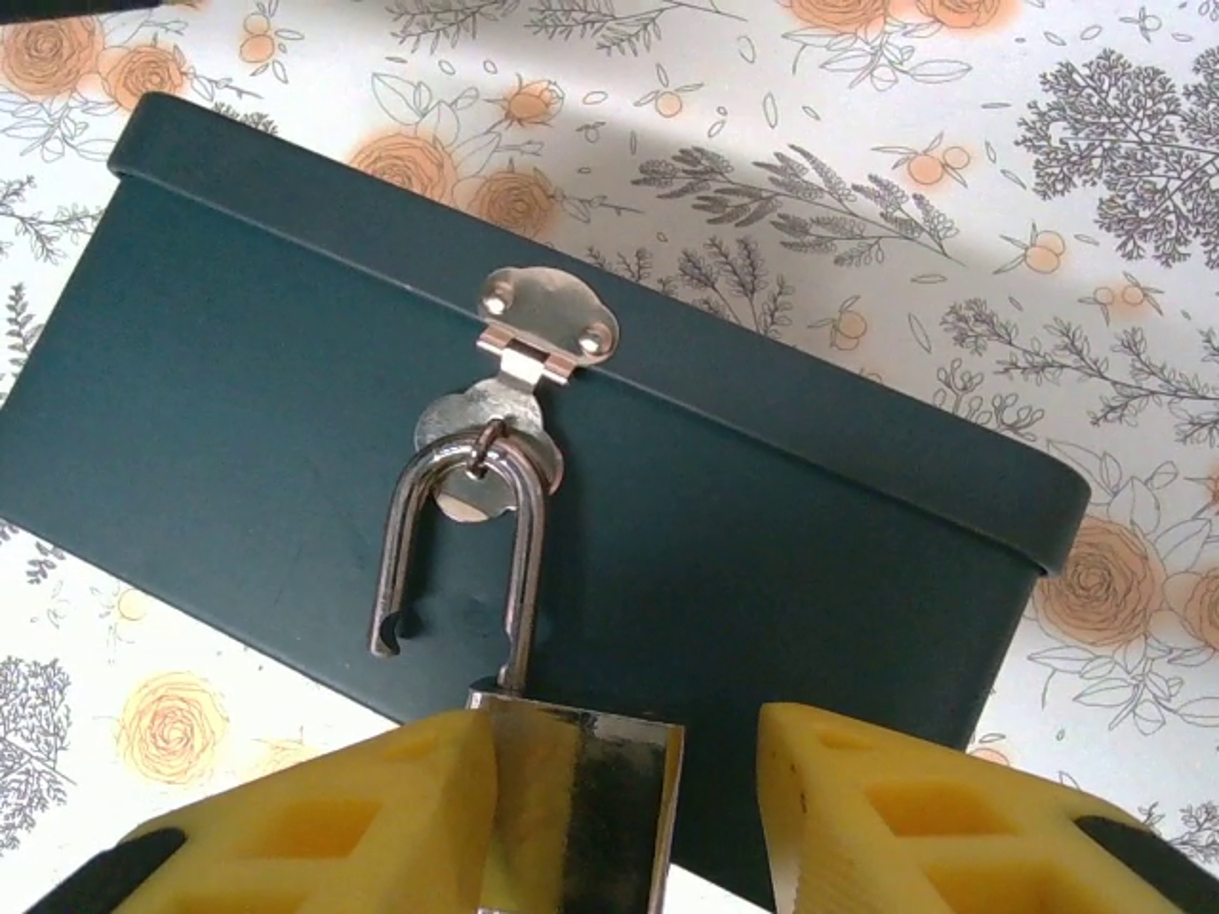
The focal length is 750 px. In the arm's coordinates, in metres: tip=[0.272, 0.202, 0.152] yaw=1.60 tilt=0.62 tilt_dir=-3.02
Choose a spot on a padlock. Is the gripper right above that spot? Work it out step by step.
Padlock: at (572, 793)
Spot straight below the gripper: (624, 739)
Gap right in the picture ≈ -0.007 m
Gap up in the picture ≈ -0.006 m
Picture right, in the arm's axes = (cos(yaw), sin(yaw)) = (cos(1.60), sin(1.60)) = (-0.029, 1.000)
Picture up, in the arm's axes = (-sin(yaw), cos(yaw)) = (-1.000, -0.029)
Move = gap right × picture right + gap up × picture up = -0.007 × (-0.029, 1.000) + (-0.006) × (-1.000, -0.029) = (0.006, -0.007) m
Goal = tip + move = (0.272, 0.202) + (0.006, -0.007) = (0.278, 0.195) m
Length of the move = √(0.006² + (-0.007)²) = 0.009 m
Lined up (within 0.02 m)? 0.009 < 0.02, so yes
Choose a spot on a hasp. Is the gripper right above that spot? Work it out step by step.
Hasp: at (543, 322)
Spot straight below the gripper: (624, 739)
Gap right in the picture ≈ -0.011 m
Gap up in the picture ≈ 0.058 m
Picture right, in the arm's axes = (cos(yaw), sin(yaw)) = (cos(1.60), sin(1.60)) = (-0.029, 1.000)
Picture up, in the arm's axes = (-sin(yaw), cos(yaw)) = (-1.000, -0.029)
Move = gap right × picture right + gap up × picture up = -0.011 × (-0.029, 1.000) + 0.058 × (-1.000, -0.029) = (-0.058, -0.013) m
Goal = tip + move = (0.272, 0.202) + (-0.058, -0.013) = (0.214, 0.189) m
Length of the move = √((-0.058)² + (-0.013)²) = 0.059 m
Lined up (within 0.02 m)? 0.059 ≥ 0.02, so no
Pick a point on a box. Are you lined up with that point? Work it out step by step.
Box: at (246, 419)
Spot straight below the gripper: (624, 739)
Gap right in the picture ≈ -0.060 m
Gap up in the picture ≈ 0.046 m
Picture right, in the arm's axes = (cos(yaw), sin(yaw)) = (cos(1.60), sin(1.60)) = (-0.029, 1.000)
Picture up, in the arm's axes = (-sin(yaw), cos(yaw)) = (-1.000, -0.029)
Move = gap right × picture right + gap up × picture up = -0.060 × (-0.029, 1.000) + 0.046 × (-1.000, -0.029) = (-0.044, -0.061) m
Goal = tip + move = (0.272, 0.202) + (-0.044, -0.061) = (0.228, 0.141) m
Length of the move = √((-0.044)² + (-0.061)²) = 0.075 m
Lined up (within 0.02 m)? 0.075 ≥ 0.02, so no
